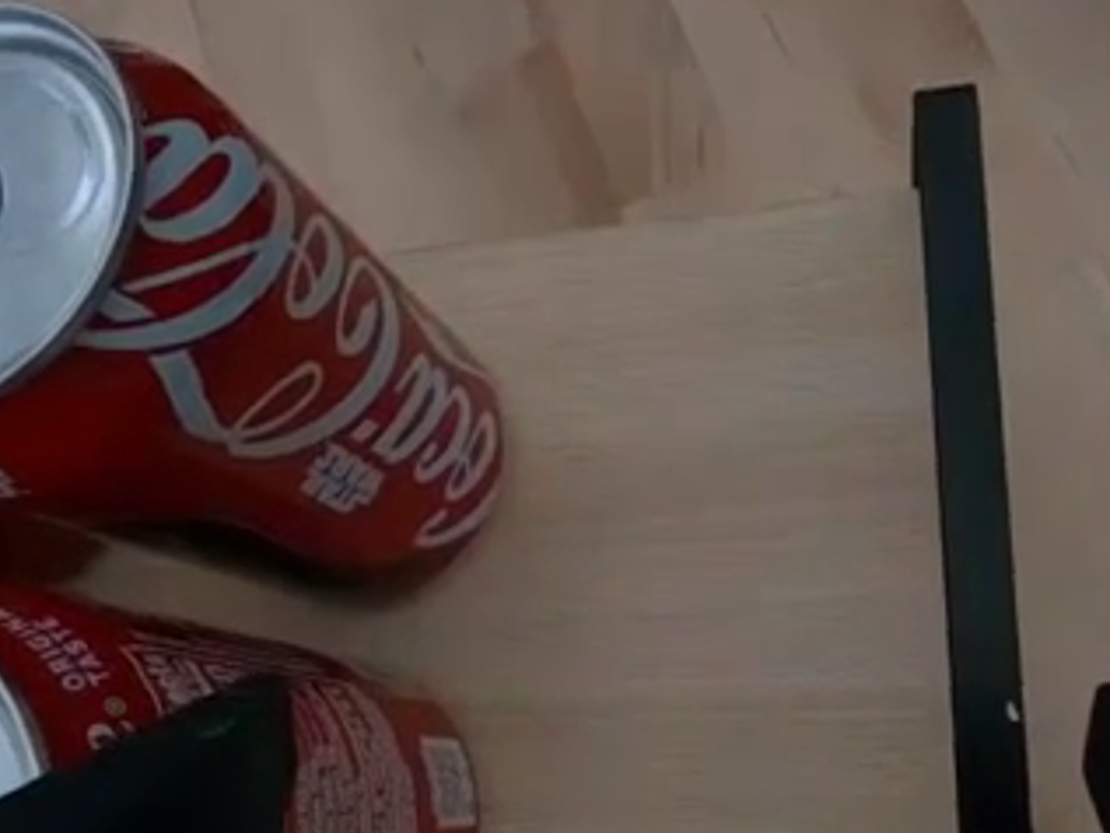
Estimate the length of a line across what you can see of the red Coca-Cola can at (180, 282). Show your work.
True span: about 5.4 cm
Edges: (3, 498), (279, 163)
Span in the image = sqrt((279 - 3)^2 + (498 - 163)^2) = 434 px
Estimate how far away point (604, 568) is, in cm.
23.3
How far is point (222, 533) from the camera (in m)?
0.175
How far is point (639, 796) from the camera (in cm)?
22.2
